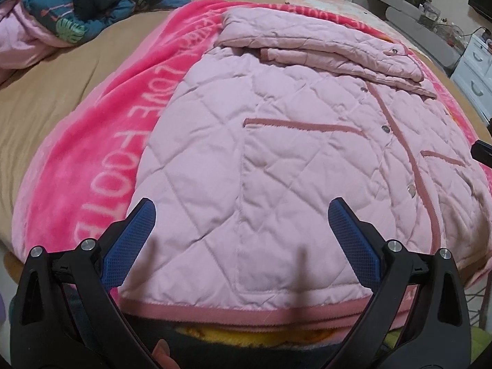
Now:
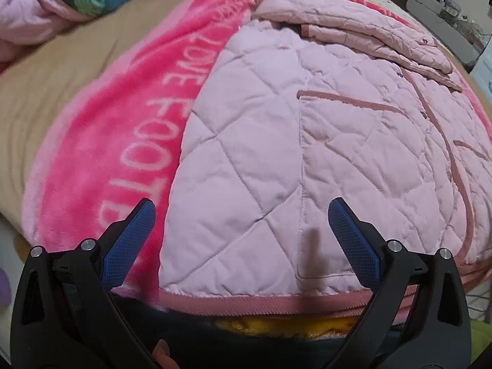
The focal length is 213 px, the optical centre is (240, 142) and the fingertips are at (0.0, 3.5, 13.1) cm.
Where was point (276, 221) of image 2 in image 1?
[213, 242]
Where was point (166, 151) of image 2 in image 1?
[127, 179]
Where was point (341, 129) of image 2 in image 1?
[280, 155]
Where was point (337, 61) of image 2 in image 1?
[293, 84]
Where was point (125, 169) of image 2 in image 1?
[95, 195]
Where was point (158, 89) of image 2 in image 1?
[124, 121]
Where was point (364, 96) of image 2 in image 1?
[315, 117]
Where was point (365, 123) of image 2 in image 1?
[308, 147]
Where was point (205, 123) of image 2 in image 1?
[156, 156]
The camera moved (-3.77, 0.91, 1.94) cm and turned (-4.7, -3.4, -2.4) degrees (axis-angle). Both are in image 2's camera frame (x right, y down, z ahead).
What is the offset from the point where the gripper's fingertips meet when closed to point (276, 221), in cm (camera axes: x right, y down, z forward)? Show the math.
In image 1: (213, 242)
Lens distortion: too large to triangulate
Depth ≈ 12.8 cm
Right of the camera ≈ 2.3 cm
Down from the camera ≈ 5.1 cm
From the fingertips = (right, down, depth) - fingertips = (2.3, 5.1, 12.8) - (0.0, 3.5, 13.1) = (2.3, 1.6, -0.3) cm
Between the fingers? maybe
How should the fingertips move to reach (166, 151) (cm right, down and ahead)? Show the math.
In image 1: (127, 179)
Lens distortion: too large to triangulate
Depth ≈ 17.9 cm
Right of the camera ≈ -6.5 cm
Down from the camera ≈ 0.8 cm
From the fingertips = (right, down, depth) - fingertips = (-6.5, 0.8, 17.9) - (0.0, 3.5, 13.1) = (-6.5, -2.7, 4.8) cm
Between the fingers? no
